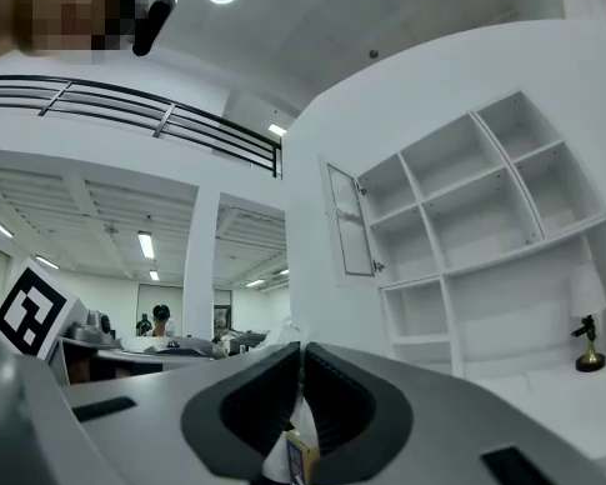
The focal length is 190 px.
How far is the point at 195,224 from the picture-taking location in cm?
157.0

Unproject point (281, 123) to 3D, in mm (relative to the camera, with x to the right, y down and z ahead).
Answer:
(-501, -2875, 4151)

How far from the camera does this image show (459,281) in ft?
2.475

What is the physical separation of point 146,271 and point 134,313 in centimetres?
142.9

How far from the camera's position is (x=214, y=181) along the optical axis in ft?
6.116

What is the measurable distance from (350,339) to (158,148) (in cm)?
252.9

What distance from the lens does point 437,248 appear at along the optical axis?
70.1 centimetres

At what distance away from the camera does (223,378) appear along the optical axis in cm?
6.0

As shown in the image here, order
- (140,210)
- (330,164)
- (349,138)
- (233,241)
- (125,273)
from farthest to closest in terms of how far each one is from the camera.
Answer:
1. (125,273)
2. (233,241)
3. (140,210)
4. (349,138)
5. (330,164)

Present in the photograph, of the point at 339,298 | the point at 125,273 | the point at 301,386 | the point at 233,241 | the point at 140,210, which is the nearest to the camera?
the point at 301,386

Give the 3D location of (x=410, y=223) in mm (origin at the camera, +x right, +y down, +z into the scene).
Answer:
(584, -112, 949)

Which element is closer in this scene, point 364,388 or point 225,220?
point 364,388

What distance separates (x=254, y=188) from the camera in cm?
222.8

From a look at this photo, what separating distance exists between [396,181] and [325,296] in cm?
100.0

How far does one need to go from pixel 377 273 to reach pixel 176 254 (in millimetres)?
4599

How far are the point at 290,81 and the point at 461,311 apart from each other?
5.401 m

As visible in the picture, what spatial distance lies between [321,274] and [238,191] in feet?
4.354

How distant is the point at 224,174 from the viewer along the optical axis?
6.577 ft

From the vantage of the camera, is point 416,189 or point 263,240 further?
point 263,240

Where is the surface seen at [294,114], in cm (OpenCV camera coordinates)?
(-18.6, -282.4, 375.5)

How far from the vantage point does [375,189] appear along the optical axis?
1.188m

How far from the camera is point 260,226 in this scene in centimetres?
316.4

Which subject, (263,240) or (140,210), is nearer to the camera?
(140,210)
